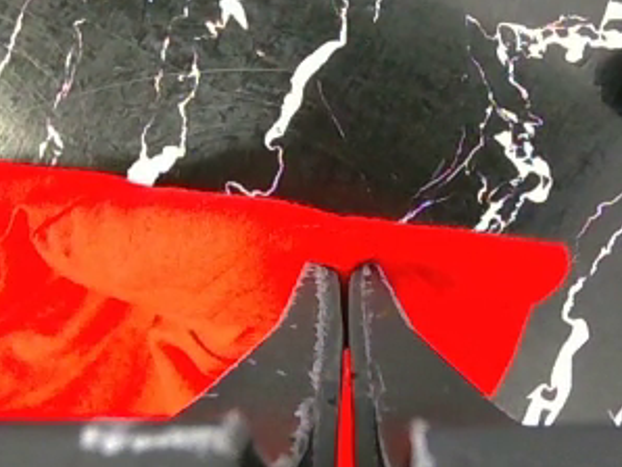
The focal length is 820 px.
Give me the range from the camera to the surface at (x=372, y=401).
8.8cm
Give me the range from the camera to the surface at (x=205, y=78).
31.1cm
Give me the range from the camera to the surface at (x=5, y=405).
29.5cm
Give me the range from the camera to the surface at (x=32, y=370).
29.4cm
